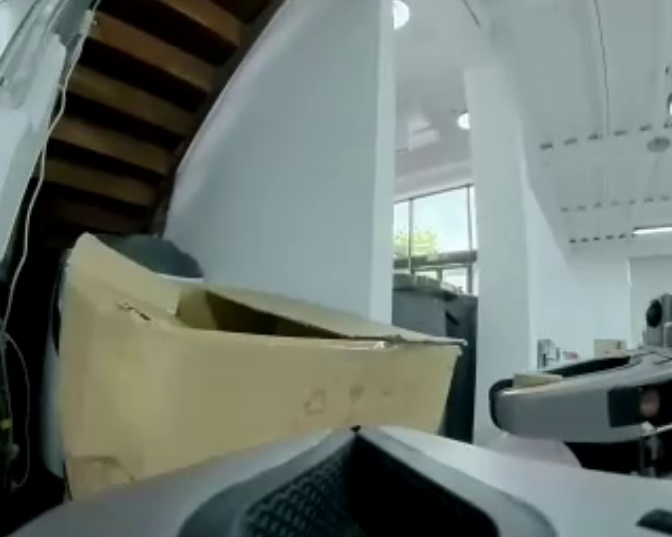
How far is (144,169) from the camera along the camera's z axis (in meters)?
1.620

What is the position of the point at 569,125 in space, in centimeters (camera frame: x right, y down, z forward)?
(204.5, -127.9, 228.8)

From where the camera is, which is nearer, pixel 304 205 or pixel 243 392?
pixel 243 392

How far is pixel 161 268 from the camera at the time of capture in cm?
103.9

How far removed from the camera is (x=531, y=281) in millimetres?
1304

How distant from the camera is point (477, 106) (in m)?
1.582

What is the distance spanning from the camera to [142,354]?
228 mm

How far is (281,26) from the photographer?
1.512 m

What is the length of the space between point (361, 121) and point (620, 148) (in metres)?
2.988

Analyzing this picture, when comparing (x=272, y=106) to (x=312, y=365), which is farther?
(x=272, y=106)

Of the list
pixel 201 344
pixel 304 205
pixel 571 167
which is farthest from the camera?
pixel 571 167

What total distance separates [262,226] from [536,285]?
1254 mm

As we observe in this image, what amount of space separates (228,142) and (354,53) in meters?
0.879

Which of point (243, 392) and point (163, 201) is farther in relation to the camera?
point (163, 201)

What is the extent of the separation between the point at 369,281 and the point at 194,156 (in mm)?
1728

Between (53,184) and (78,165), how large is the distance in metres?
0.179

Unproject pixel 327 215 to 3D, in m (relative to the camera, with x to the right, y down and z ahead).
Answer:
(-0.025, -0.159, 0.947)

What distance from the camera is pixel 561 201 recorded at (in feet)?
12.061

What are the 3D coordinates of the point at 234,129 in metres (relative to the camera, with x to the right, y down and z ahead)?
(-0.537, -0.740, 1.580)

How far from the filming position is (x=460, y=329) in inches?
62.81

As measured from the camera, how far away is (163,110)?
1.464m

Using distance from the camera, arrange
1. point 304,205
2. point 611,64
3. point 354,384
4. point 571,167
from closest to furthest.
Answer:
point 354,384, point 304,205, point 611,64, point 571,167

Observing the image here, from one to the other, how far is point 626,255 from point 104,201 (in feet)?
24.141
